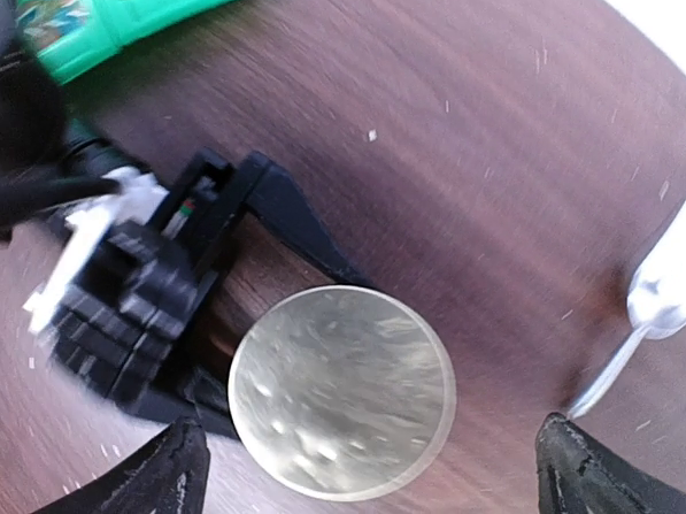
(1) Tell me how much farther the gripper must advance to line up with the metal scoop located at column 684, row 267. (in millimetres) Roughly is fine. Spell it out.
Solution: Ninety-five millimetres.
(2) Is the metal scoop located at column 684, row 267 located at the right of the gripper, in this picture? True or false?
Solution: True.
